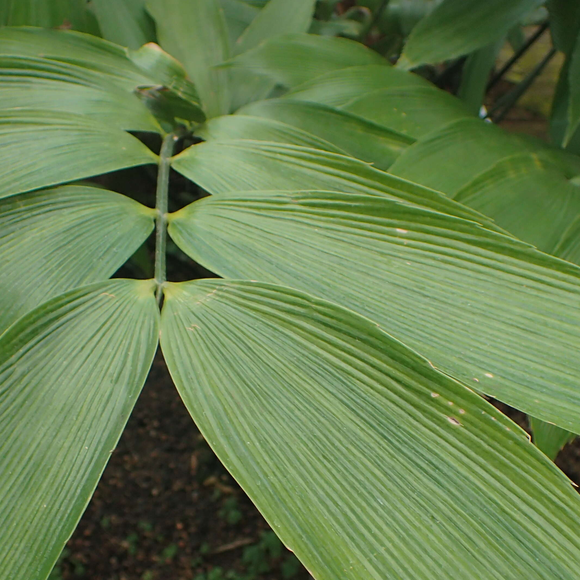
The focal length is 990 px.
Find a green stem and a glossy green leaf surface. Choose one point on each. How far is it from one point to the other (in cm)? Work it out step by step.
Green stem: pixel (162, 207), depth ≈ 42.3 cm
Glossy green leaf surface: pixel (492, 319), depth ≈ 33.2 cm
Gap in the image plane ≈ 12.9 cm
Depth gap = 42.3 − 33.2 = 9.1 cm
Straight-line distance = √(gap in the image plane² + depth gap²) = √(12.9² + 9.1²) = 15.8 cm
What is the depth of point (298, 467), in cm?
29.9
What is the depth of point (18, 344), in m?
0.330
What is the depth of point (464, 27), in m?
0.611
